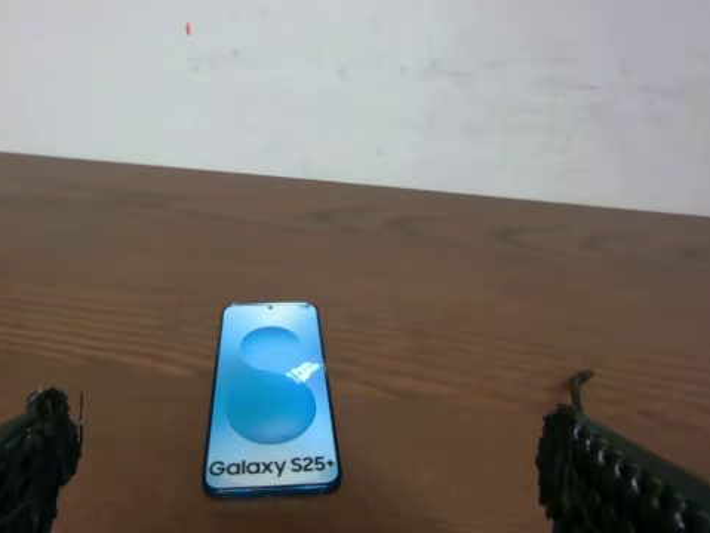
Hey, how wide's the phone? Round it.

~0.08m

